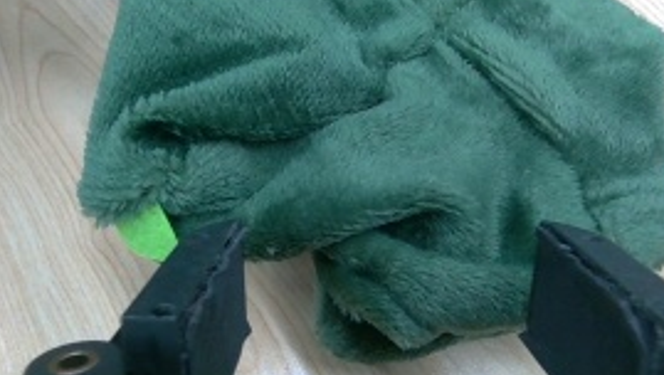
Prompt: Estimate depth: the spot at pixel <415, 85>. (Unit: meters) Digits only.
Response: 0.133

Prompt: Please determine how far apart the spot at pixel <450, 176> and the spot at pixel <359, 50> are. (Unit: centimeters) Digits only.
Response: 3.9

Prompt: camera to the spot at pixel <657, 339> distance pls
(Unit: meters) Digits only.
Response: 0.066

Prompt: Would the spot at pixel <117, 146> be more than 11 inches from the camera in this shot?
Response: No.

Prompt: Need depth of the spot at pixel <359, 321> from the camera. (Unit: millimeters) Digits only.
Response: 126

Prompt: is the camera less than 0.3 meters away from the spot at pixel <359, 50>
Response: Yes.

